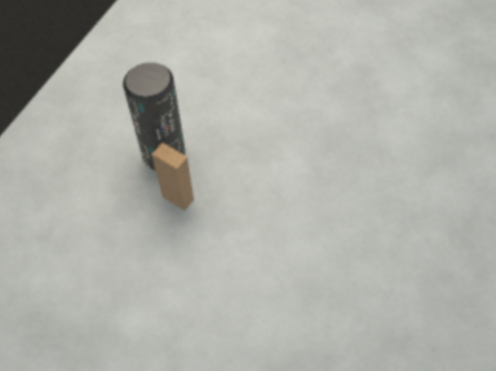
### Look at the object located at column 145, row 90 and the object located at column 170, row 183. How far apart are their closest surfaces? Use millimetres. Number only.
20

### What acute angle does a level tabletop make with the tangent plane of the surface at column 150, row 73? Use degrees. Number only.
0

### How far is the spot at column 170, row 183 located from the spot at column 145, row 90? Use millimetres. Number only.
106

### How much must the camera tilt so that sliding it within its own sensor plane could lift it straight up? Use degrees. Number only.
58

